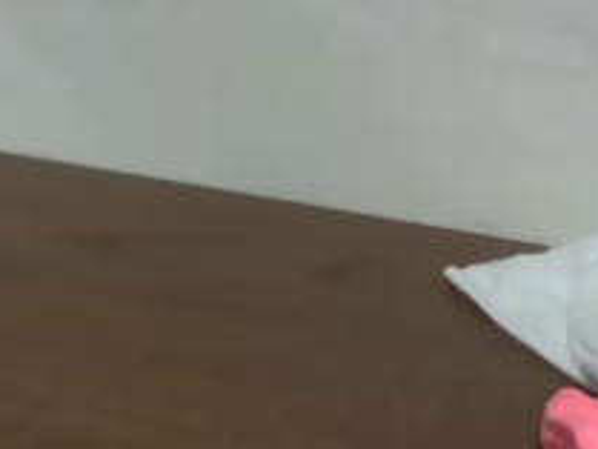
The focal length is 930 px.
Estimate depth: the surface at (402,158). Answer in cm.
I'd estimate 60.6 cm.

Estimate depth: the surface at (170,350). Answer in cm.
I'd estimate 44.4 cm.

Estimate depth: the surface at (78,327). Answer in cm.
I'd estimate 45.1 cm.

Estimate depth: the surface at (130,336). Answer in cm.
I'd estimate 44.9 cm.

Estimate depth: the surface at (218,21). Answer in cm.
I'd estimate 58.2 cm.

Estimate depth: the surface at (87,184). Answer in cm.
I'd estimate 60.2 cm.

